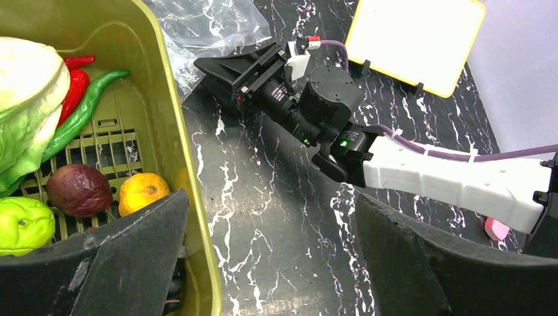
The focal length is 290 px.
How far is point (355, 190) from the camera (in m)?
0.517
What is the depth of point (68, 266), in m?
0.064
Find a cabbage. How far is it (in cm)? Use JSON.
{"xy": [33, 69], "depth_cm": 27.5}
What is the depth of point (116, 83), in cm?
39.0
